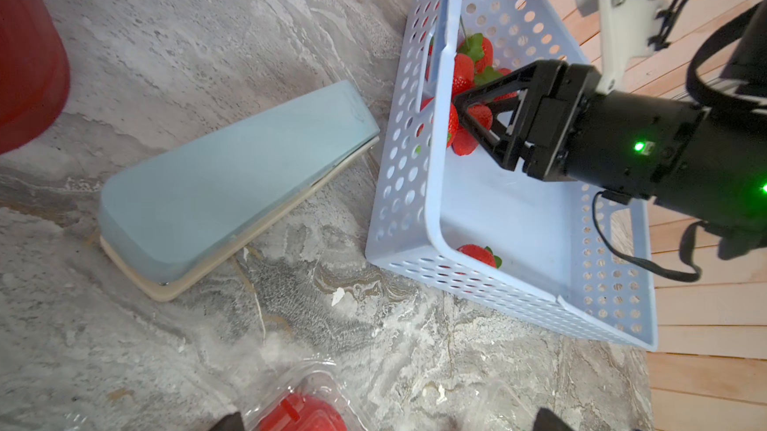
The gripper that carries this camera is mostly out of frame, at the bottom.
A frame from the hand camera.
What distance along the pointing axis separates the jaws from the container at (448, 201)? About 20.0 centimetres, forward only.
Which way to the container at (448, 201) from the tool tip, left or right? Looks like right.
